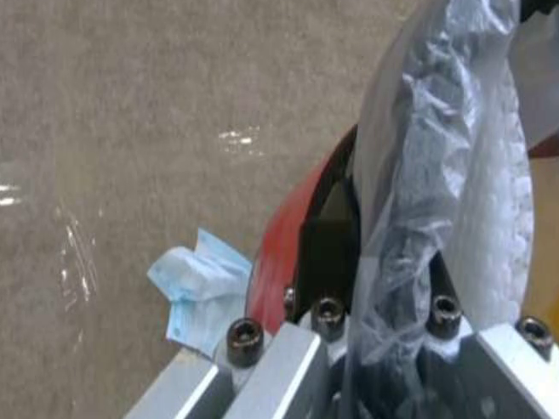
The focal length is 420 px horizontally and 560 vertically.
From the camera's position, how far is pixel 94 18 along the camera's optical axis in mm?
592

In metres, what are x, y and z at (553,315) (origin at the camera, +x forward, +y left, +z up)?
(0.154, -0.109, -0.032)

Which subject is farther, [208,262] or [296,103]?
[296,103]

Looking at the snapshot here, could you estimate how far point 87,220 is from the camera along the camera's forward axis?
0.469 meters

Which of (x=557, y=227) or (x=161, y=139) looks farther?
(x=161, y=139)

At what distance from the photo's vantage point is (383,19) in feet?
2.429

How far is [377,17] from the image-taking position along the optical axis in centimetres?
73.9

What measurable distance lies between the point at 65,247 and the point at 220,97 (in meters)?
0.240

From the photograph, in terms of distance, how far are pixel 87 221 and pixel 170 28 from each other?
25.8 centimetres

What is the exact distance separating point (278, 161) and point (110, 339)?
0.255 meters

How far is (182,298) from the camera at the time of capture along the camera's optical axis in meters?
0.437

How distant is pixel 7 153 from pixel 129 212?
13.8cm

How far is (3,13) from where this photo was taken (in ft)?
1.849

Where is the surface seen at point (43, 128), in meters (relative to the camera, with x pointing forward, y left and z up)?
(0.506, 0.268, 0.070)

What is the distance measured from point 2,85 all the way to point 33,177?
0.109 m

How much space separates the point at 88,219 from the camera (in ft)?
1.542

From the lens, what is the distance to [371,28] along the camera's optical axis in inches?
28.36

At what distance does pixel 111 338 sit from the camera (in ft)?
1.389

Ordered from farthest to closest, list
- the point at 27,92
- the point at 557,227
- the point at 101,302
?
the point at 27,92 → the point at 101,302 → the point at 557,227

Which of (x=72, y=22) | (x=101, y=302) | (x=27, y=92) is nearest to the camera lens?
(x=101, y=302)

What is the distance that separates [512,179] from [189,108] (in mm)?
501

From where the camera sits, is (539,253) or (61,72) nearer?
(539,253)

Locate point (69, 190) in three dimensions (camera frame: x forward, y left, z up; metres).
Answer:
(0.480, 0.228, 0.016)
